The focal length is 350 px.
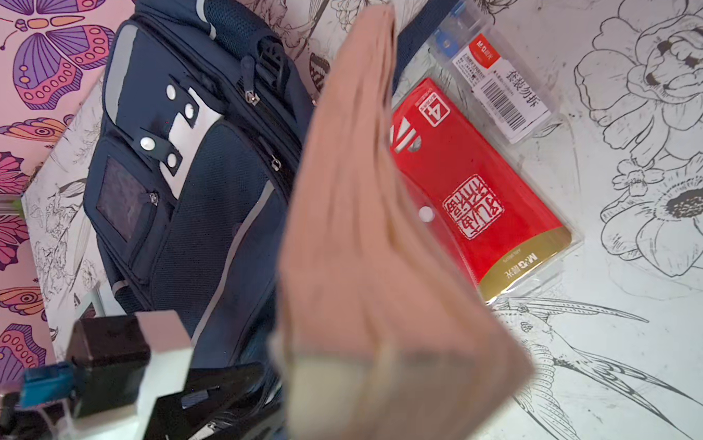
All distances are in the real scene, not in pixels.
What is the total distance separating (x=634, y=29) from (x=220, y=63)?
326 millimetres

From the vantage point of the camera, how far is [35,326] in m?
0.731

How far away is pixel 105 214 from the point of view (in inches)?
18.32

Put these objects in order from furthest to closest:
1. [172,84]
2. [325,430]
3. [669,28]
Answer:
[172,84]
[669,28]
[325,430]

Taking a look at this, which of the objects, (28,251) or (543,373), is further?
(28,251)

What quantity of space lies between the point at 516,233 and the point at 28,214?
3.054 ft

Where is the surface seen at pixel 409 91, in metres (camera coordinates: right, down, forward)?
(0.050, -0.104, 0.309)

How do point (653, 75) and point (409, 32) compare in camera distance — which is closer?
point (653, 75)

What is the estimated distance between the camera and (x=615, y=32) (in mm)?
237

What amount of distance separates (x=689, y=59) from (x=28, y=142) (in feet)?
3.094

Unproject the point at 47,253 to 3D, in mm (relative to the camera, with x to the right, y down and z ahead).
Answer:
(-603, 63, 688)

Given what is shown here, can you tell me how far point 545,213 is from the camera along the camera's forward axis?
0.255m

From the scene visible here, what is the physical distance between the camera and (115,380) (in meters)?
0.155

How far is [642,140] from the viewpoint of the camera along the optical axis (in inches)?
9.05

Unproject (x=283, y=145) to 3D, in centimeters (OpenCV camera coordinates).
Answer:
(-5.9, -6.0, 30.5)

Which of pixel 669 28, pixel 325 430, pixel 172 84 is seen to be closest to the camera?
pixel 325 430

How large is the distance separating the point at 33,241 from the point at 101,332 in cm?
78.2

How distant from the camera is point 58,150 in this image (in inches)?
25.83

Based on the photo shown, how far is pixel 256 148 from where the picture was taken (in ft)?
0.986

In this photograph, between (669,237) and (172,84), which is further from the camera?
(172,84)

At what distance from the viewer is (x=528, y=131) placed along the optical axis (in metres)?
0.247

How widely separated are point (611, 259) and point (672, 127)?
8.5 centimetres

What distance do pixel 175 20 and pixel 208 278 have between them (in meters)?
0.250
